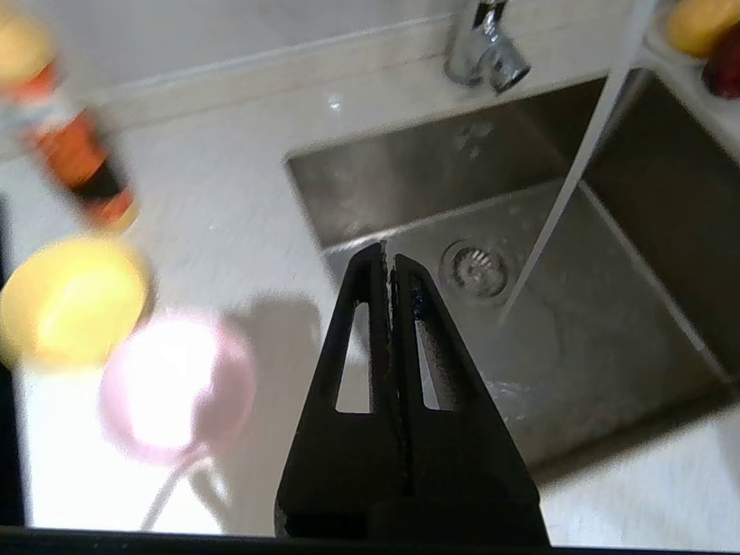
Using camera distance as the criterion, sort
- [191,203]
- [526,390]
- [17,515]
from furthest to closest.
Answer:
1. [526,390]
2. [191,203]
3. [17,515]

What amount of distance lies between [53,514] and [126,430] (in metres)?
0.082

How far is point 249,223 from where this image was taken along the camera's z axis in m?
0.514

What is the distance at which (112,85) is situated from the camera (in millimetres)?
532

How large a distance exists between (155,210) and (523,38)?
1.752 feet

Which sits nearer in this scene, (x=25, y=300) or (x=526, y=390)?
(x=25, y=300)

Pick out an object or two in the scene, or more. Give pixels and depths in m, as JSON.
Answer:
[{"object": "pink bowl", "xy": [176, 385], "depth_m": 0.422}]

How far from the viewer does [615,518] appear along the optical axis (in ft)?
1.320

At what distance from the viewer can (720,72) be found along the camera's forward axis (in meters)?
0.640

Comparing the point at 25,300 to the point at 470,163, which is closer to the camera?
the point at 25,300

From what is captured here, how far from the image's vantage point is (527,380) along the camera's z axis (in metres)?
0.672

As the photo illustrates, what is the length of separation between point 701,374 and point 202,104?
74.1 cm

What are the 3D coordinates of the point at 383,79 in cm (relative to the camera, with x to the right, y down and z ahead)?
(1.6, -25.2, 64.1)

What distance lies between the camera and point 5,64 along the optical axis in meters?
0.309

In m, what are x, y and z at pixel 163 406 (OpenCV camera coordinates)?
(-0.176, 0.110, 0.413)

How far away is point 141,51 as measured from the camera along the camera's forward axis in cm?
51.5

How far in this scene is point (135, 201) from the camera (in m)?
0.508

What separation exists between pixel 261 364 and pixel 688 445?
36.8 centimetres
